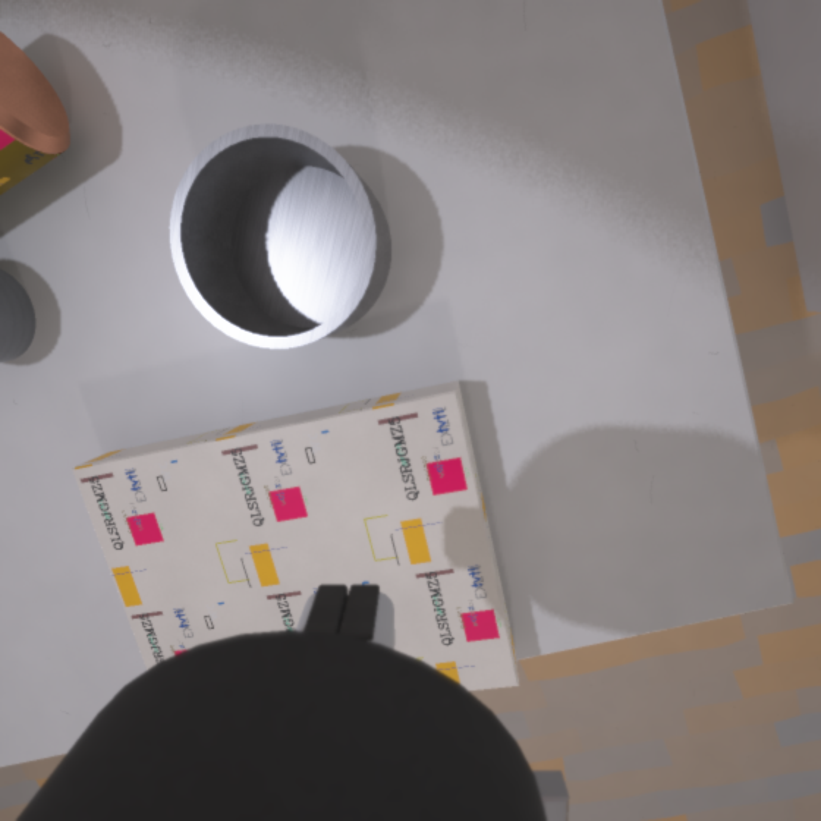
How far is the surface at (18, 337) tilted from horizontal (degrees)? 87
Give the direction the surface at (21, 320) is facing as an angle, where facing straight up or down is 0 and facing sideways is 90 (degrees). 87
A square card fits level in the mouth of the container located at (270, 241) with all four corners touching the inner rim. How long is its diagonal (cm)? 6.6
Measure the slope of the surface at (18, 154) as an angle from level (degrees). 79
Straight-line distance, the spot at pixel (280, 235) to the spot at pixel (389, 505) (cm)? 12.0
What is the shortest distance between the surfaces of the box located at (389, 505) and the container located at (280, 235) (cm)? 3.0
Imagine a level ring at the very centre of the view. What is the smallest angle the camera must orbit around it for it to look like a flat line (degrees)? 75
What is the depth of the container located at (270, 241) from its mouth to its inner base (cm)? 3.8
